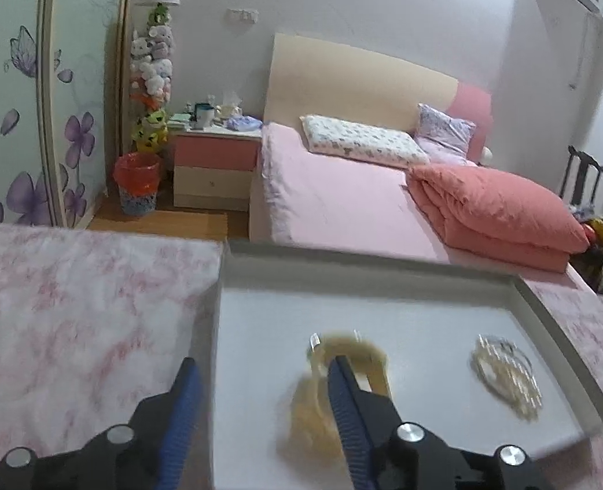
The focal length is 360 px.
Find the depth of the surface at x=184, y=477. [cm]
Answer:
15
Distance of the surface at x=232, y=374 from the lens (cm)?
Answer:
21
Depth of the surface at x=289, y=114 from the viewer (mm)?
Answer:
1953
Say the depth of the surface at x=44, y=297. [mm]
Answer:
227
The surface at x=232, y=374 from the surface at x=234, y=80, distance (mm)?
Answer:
1984
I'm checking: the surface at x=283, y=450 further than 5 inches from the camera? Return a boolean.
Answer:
True
